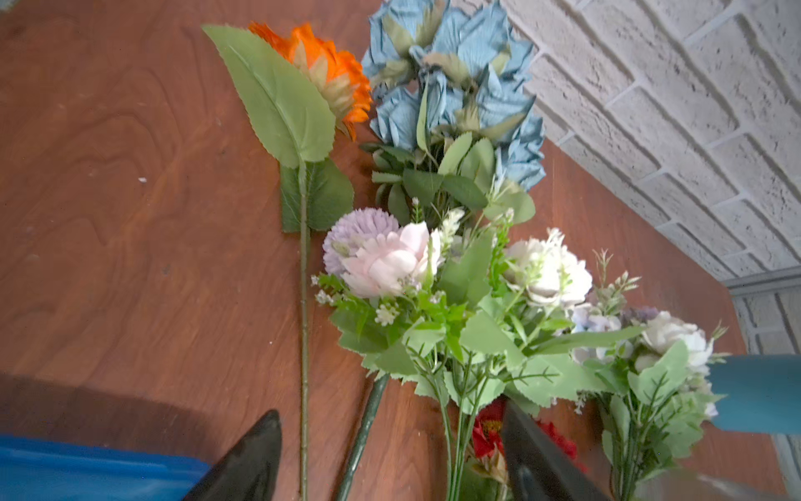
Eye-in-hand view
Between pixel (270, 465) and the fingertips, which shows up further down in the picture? In the picture, pixel (270, 465) appears further down.
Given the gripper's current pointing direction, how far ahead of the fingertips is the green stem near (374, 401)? 7.5 centimetres ahead.
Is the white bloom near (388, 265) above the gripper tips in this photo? Yes.
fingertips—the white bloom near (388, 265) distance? About 7.4 centimetres straight-line.
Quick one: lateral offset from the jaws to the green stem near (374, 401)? 1.2 centimetres left to line up with the green stem near (374, 401).
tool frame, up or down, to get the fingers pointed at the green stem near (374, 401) To aim directly at the green stem near (374, 401), the end effector must shift, in its own frame, down.
